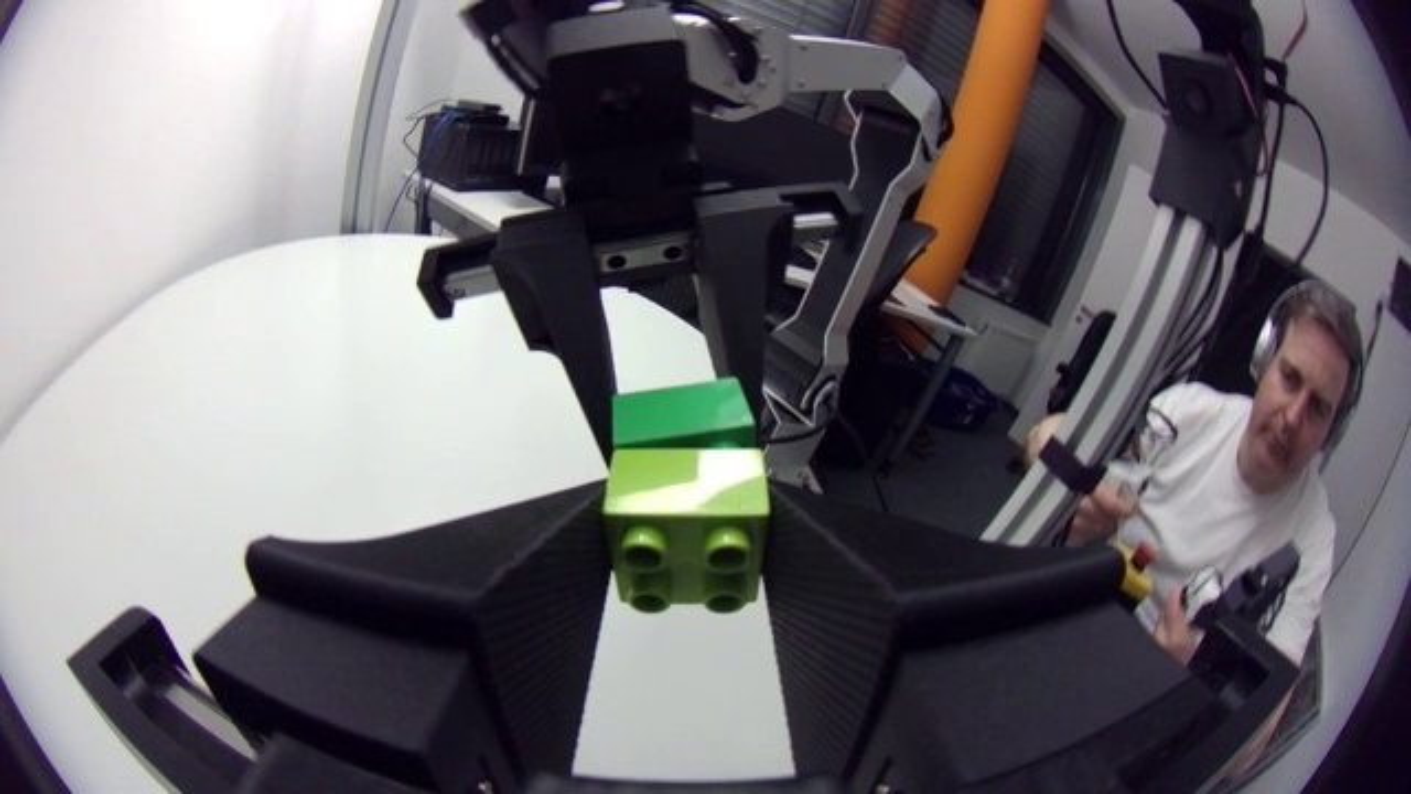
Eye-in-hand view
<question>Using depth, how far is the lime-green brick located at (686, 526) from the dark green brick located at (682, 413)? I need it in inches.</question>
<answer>around 1.0 in</answer>
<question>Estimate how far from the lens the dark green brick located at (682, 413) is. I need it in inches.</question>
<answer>around 4.2 in</answer>
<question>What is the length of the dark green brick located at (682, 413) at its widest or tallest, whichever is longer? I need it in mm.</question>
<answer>around 30 mm</answer>
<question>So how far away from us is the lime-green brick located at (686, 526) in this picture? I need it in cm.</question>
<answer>around 8.9 cm</answer>
